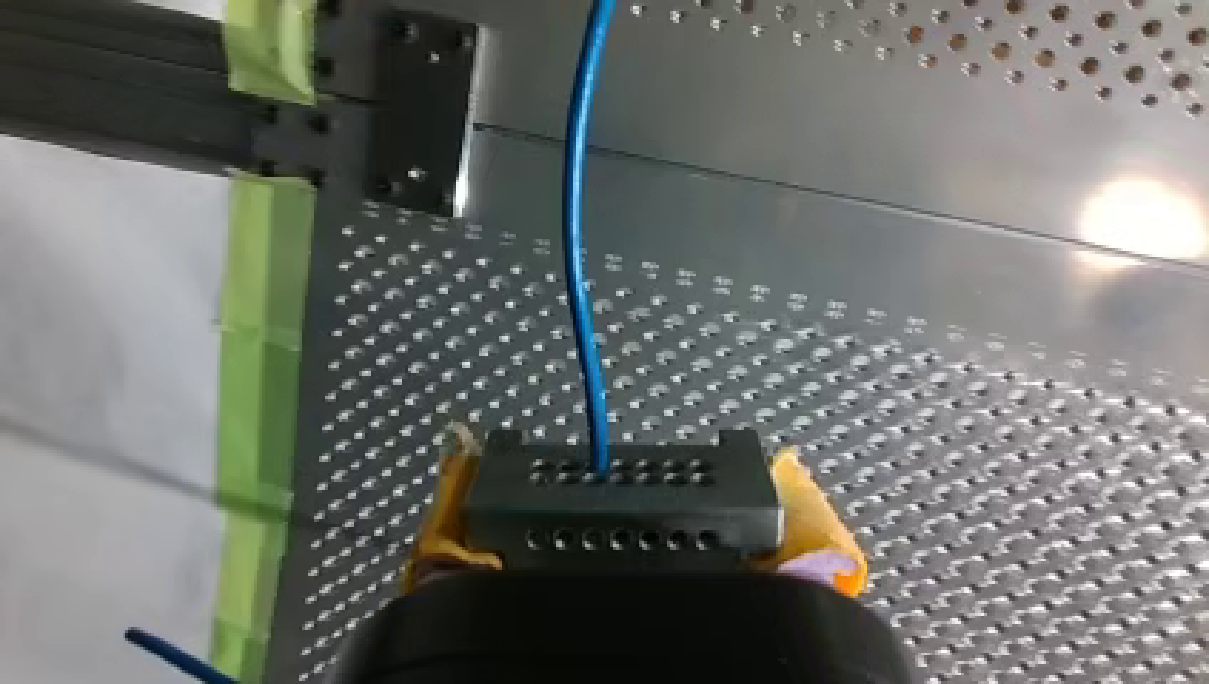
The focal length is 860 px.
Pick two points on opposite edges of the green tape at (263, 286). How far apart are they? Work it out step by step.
True span ≈ 5.0 cm
Edge pixels: (219, 425), (296, 431)
Span in pixels = √((296 − 219)² + (431 − 425)²) = 77 px
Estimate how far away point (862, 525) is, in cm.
47.3
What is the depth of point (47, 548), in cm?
59.6
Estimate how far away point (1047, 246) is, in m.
0.417
